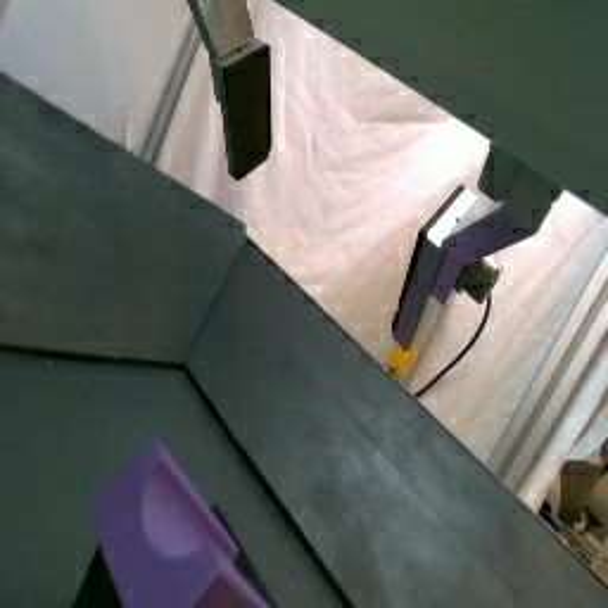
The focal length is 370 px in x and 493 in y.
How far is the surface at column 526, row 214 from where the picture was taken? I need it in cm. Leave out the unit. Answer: 8.7
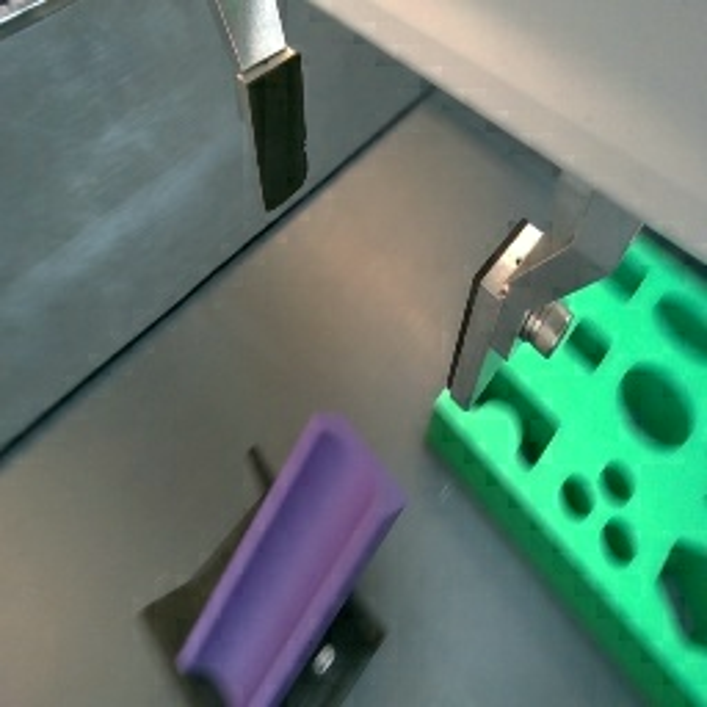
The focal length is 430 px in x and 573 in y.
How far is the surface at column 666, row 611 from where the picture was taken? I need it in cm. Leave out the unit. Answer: 26.8
